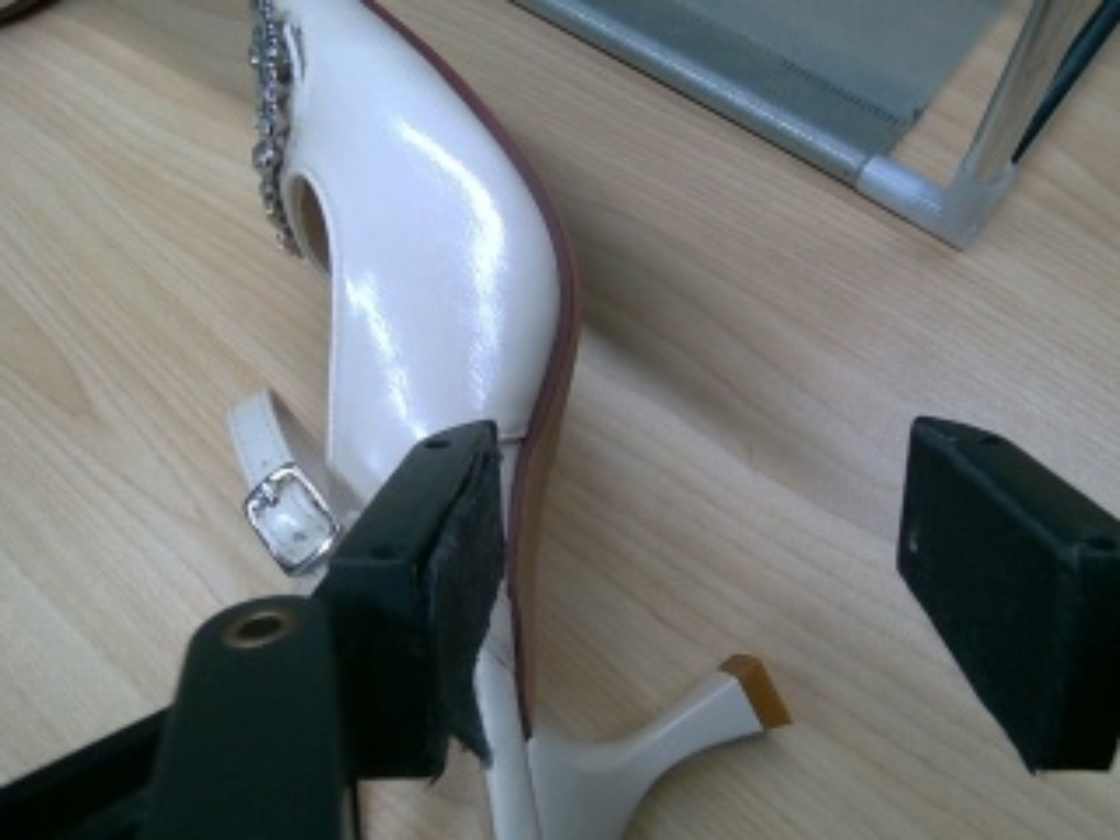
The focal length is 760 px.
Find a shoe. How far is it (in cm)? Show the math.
Pixel: (407, 201)
Edge pixels: (245, 507), (575, 354)
Size in pixels = sqrt((575 - 245)^2 + (507 - 354)^2) = 364 px
Physical size ≈ 6.4 cm
Depth = focal length * physical size / size in pixels = 760 * 6.4 / 364 = 13.4 cm
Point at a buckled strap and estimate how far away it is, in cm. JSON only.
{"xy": [292, 502], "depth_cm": 12.5}
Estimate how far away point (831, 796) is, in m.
0.170
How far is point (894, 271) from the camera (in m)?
0.215
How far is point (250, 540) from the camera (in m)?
0.199
